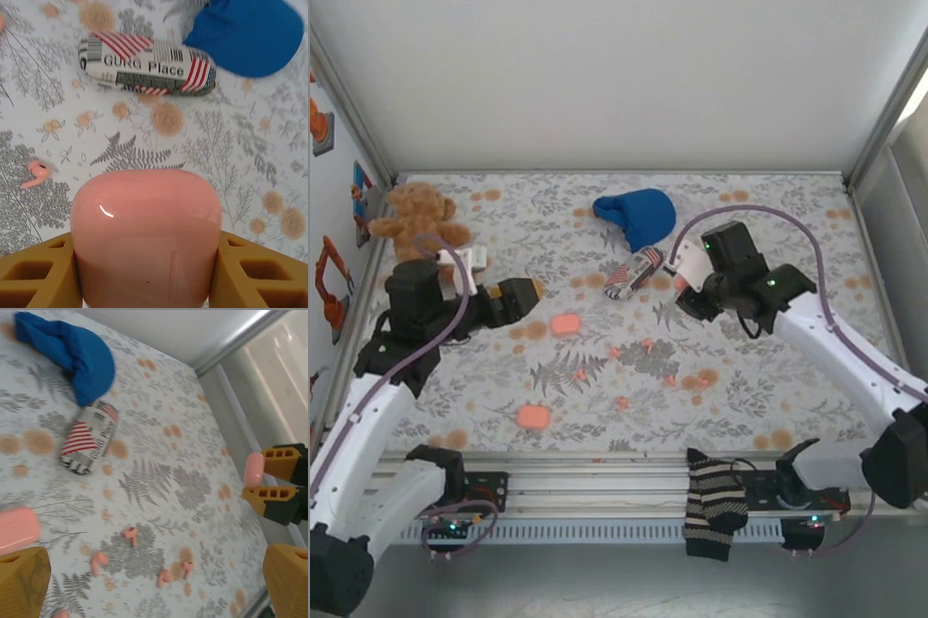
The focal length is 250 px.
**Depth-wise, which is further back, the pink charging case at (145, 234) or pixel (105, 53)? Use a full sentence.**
From the camera's viewpoint, the farther of the pink charging case at (145, 234) and pixel (105, 53) is pixel (105, 53).

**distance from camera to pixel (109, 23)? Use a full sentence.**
The distance from the camera to pixel (109, 23) is 0.302 meters.

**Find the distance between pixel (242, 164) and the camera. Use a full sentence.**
The camera depth at pixel (242, 164) is 0.329 meters.

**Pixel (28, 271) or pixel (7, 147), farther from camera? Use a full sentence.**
Ranking pixel (28, 271) and pixel (7, 147) by depth, the farther comes out as pixel (7, 147).

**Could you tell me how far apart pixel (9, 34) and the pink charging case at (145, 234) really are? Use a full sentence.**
The 3D distance between pixel (9, 34) and the pink charging case at (145, 234) comes to 0.291 meters.

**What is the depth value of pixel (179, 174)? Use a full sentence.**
From the lens, pixel (179, 174) is about 0.075 meters away.

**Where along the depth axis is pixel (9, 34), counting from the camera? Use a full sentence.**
The z-distance from the camera to pixel (9, 34) is 0.265 meters.

